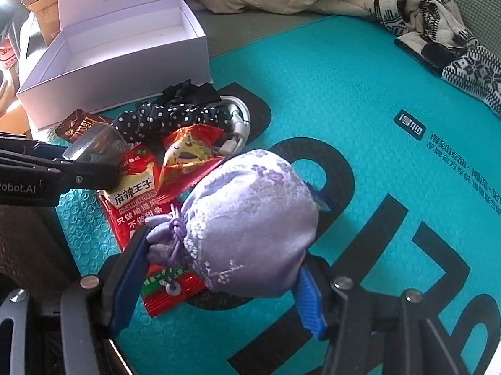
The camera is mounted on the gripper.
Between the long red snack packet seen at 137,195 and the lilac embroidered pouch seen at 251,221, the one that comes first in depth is the lilac embroidered pouch.
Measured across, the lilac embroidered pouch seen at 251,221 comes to 0.057 meters.
